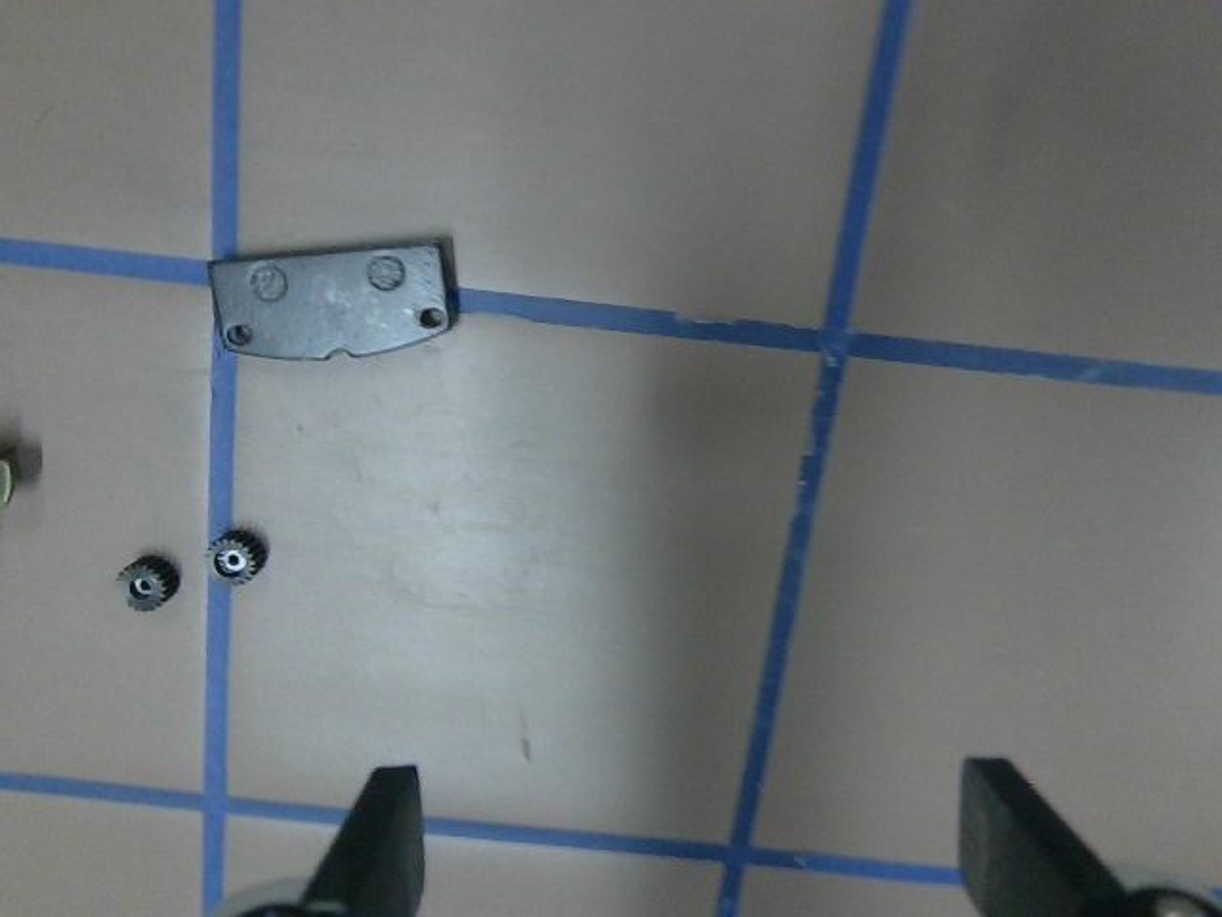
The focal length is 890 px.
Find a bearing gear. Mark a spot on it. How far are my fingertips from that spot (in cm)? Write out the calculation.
Where the fingertips would meet: at (684, 779), depth: about 16.0 cm
Bearing gear: at (149, 577), depth: about 36.6 cm
Forward = object depth - fingertip depth = 36.6 - 16.0 = 20.6 cm
Right of the fingertips: about -20.5 cm
Down from the fingertips: about -1.0 cm
Straight-line distance = sqrt(forward^2 + right^2 + down^2) = sqrt(20.6^2 + (-20.5)^2 + (-1.0)^2) = 29.1 cm
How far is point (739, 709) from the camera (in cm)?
39.1
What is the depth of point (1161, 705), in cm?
39.0
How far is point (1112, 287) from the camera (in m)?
0.345
